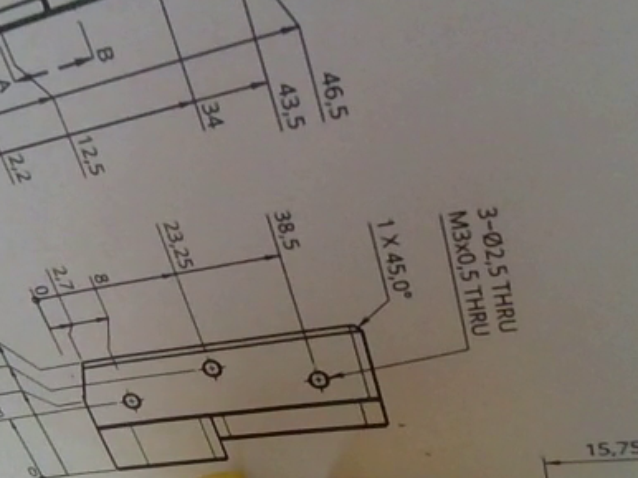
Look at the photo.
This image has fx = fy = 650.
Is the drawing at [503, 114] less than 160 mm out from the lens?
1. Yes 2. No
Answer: 1.
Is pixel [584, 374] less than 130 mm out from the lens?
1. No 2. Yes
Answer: 2.
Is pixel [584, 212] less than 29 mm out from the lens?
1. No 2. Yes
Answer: 1.
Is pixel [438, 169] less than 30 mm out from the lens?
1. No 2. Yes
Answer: 1.
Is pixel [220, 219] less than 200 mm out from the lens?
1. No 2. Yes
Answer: 2.
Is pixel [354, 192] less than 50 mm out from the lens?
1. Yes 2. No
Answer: 2.
